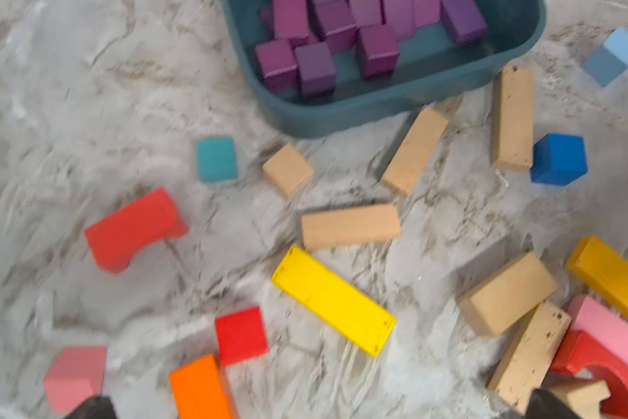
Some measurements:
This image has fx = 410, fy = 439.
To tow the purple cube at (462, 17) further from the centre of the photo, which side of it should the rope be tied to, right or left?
right

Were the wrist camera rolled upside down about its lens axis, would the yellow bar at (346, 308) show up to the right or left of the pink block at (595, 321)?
right

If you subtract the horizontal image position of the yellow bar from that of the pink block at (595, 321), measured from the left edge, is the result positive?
yes

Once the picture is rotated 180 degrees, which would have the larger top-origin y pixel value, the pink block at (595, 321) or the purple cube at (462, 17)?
the purple cube

